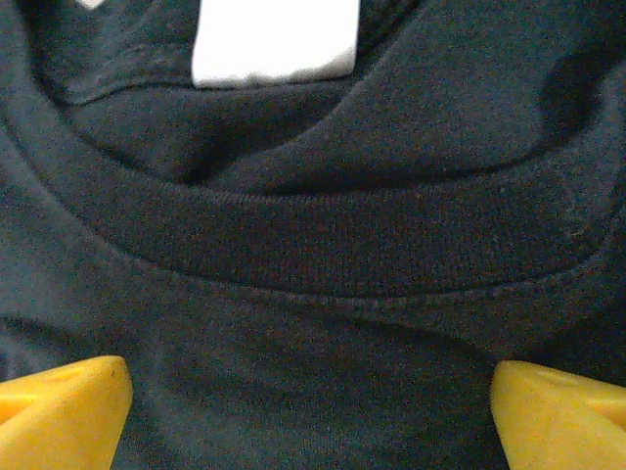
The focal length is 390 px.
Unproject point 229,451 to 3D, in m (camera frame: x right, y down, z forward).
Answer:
(-0.024, 0.066, 0.118)

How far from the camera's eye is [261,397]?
11.3 cm

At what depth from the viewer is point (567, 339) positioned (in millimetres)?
96

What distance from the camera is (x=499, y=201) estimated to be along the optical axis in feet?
0.303

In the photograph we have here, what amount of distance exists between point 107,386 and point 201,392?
3.9cm

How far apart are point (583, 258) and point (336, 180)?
2.45 inches

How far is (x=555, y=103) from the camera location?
0.095 m

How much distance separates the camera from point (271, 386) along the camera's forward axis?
11.2 centimetres

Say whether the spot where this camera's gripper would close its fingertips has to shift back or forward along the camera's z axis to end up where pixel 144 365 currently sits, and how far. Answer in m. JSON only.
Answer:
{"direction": "forward", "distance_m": 0.034}

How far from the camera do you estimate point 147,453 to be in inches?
5.16

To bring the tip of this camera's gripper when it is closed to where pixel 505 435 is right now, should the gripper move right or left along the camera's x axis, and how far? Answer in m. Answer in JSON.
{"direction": "right", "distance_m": 0.046}

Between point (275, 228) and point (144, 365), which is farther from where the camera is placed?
point (144, 365)

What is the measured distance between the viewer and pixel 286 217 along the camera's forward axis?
10.6 cm

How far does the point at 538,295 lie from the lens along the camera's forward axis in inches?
3.46

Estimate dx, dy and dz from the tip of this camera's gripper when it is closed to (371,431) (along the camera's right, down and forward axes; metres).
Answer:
(0.017, 0.019, 0.011)

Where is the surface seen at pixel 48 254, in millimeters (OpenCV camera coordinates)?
(-96, 6, 142)

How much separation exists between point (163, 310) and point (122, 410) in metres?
0.034

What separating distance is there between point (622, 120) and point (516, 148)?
0.023 m

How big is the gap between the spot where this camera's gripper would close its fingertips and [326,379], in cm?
1.6

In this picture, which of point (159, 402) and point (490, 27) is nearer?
point (490, 27)

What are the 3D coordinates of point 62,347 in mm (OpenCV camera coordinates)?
(-92, 41, 143)

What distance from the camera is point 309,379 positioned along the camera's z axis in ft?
0.357

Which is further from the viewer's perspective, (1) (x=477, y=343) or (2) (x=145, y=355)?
(2) (x=145, y=355)

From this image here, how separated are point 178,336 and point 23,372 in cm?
8.6

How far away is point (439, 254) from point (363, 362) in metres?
0.036
